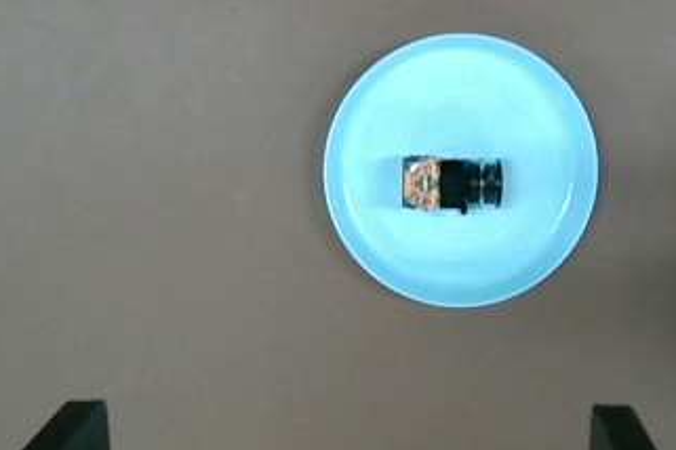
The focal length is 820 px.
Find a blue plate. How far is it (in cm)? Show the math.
Location: (451, 95)
Endpoints: (325, 170), (597, 170)
Size in pixels = 597 − 325 = 272 px
Actual size ≈ 18.5 cm
Depth = focal length × actual size / size in pixels = 820 × 18.5 / 272 = 55.8 cm
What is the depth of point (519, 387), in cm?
58.0
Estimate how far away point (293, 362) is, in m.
0.57
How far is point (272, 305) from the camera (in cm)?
57.2
